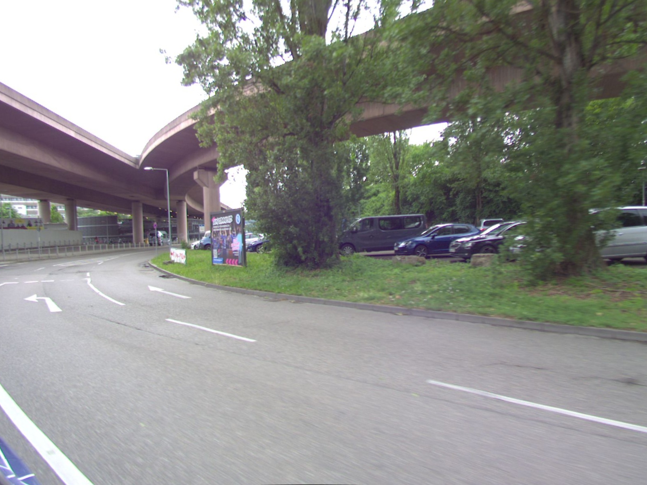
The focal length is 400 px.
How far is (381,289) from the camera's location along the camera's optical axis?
10.7 m

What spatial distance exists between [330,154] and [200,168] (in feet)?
125

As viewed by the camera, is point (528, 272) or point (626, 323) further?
point (528, 272)

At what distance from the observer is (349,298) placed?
989 cm

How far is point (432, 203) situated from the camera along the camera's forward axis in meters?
44.4

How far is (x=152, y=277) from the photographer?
1863 cm

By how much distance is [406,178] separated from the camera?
48.0m

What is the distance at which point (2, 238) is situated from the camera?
49.1 metres

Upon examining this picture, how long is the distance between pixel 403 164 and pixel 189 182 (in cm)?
3287

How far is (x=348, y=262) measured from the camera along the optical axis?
15070 millimetres

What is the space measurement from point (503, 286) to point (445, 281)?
1.82 m

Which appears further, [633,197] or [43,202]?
[43,202]

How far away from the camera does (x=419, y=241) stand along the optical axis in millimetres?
17084

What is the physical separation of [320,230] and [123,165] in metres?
54.8

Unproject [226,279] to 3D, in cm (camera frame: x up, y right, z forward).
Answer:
(-133, -364, 1499)

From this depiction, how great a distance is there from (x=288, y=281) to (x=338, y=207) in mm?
3257

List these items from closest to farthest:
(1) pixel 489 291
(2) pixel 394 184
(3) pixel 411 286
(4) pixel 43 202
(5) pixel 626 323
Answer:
(5) pixel 626 323 → (1) pixel 489 291 → (3) pixel 411 286 → (2) pixel 394 184 → (4) pixel 43 202

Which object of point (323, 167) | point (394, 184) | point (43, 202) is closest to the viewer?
point (323, 167)

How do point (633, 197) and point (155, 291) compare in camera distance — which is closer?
point (633, 197)

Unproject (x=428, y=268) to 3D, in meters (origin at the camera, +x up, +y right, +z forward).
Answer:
(-0.83, 3.35, 12.96)

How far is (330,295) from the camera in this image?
10.4 meters

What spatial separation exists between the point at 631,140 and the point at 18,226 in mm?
69029

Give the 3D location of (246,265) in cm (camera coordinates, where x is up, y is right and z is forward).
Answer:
(-102, -352, 1832)
